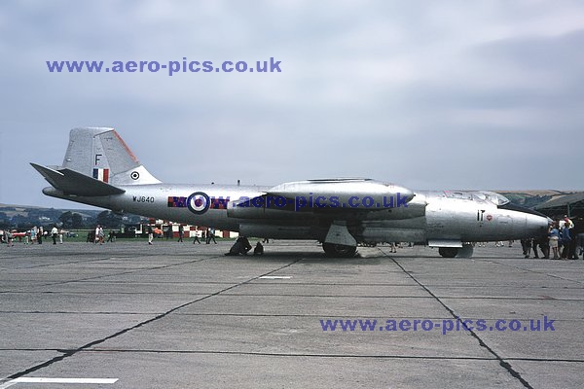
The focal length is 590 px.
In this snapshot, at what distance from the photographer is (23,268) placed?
1738 cm

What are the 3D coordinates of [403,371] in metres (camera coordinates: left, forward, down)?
(-1.00, 5.30, 1.59)

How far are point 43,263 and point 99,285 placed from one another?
8.86m

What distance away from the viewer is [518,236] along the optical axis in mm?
24125

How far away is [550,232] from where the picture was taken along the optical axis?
81.8 ft

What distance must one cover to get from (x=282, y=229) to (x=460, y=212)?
7098 millimetres

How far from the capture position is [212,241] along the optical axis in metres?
58.7

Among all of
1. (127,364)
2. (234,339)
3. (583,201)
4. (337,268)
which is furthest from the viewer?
(583,201)

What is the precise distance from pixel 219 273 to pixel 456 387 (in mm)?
11603

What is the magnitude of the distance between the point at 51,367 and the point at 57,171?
62.8 feet

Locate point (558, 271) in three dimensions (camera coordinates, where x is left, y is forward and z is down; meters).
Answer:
(-7.96, 17.66, 2.31)

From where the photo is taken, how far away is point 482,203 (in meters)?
23.9

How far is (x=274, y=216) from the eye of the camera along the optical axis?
2309 centimetres

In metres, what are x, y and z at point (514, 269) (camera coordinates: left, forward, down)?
(-6.88, 18.28, 2.33)

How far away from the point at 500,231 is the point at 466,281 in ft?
34.6

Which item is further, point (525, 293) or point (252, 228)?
point (252, 228)

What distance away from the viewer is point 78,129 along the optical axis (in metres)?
25.7

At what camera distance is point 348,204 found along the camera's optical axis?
70.9 feet

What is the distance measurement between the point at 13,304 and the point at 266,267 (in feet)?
31.4

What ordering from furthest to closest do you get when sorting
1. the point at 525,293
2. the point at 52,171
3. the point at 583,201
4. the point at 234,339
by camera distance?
the point at 583,201 → the point at 52,171 → the point at 525,293 → the point at 234,339

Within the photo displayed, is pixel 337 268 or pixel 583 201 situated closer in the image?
pixel 337 268

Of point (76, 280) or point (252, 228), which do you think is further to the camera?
point (252, 228)

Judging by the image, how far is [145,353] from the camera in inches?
233
